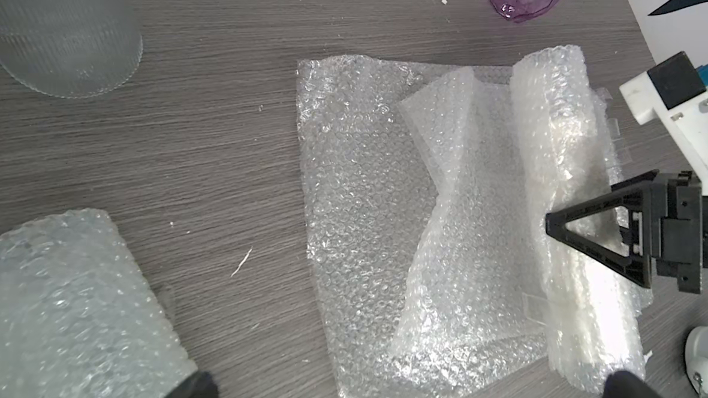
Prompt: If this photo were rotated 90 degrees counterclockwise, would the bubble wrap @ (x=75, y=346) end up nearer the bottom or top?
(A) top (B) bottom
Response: (B)

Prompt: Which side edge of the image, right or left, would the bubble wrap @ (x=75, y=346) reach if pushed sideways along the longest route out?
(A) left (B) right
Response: (B)

